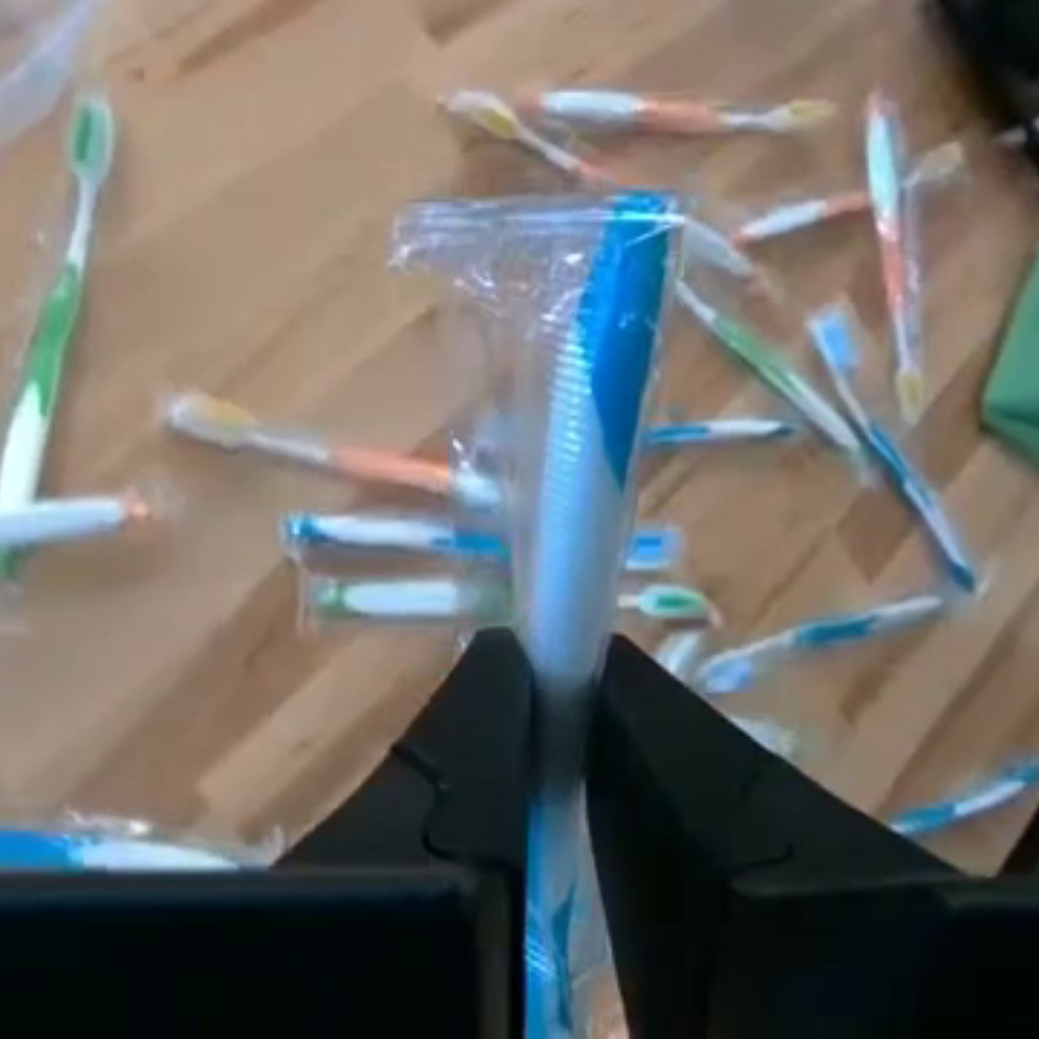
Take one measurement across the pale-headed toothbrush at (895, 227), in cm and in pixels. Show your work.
Physical span ≈ 19.4 cm
Edges: (877, 93), (920, 410)
Apparent span = √((920 − 877)² + (410 − 93)²) = 320 px
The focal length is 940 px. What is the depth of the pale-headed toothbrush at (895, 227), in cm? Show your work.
Depth = focal length × physical span / apparent span = 940 × 19.4 / 320 = 57.0 cm
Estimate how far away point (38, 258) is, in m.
0.359
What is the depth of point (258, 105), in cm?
39.9
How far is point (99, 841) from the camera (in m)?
0.347
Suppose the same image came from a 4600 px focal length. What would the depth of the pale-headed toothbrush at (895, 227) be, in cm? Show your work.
Depth = focal length × physical span / apparent span = 4600 × 19.4 / 320 = 278.9 cm
